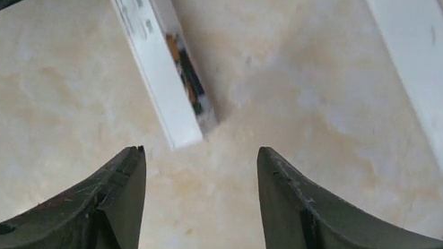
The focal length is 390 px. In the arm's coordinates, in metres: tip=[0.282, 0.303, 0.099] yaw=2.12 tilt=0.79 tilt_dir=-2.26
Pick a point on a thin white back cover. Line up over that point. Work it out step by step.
Thin white back cover: pixel (412, 19)
Where the gripper would land: (243, 119)
Gap right in the picture ≈ 0.085 m
Gap up in the picture ≈ 0.056 m
Picture right, in the arm's axes = (cos(yaw), sin(yaw)) = (cos(2.12), sin(2.12)) = (-0.522, 0.853)
Picture up, in the arm's axes = (-sin(yaw), cos(yaw)) = (-0.853, -0.522)
Move = gap right × picture right + gap up × picture up = 0.085 × (-0.522, 0.853) + 0.056 × (-0.853, -0.522) = (-0.092, 0.043) m
New position = tip + move = (0.282, 0.303) + (-0.092, 0.043) = (0.190, 0.346) m
Length of the move = √((-0.092)² + 0.043²) = 0.102 m
Lined up already (within 0.02 m)? 0.102 ≥ 0.02, so no
